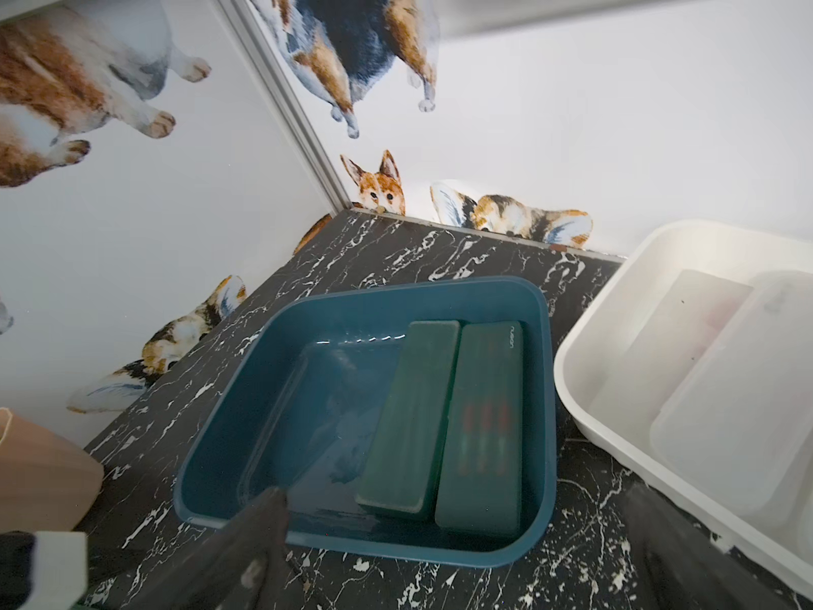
**Question:** In the photo, does the white tray at pixel <733, 252> sit to the right or to the left of the fingertips?
**Answer:** Right.

**Question:** I need the blue storage box at pixel <290, 426> at the white tray at pixel <733, 252>. Do I move it left or right in the picture?
**Answer:** Right.

**Question:** To get the white tray at pixel <733, 252> to the blue storage box at pixel <290, 426>, which way does it have to go in the frame: down or up?
**Answer:** Down.

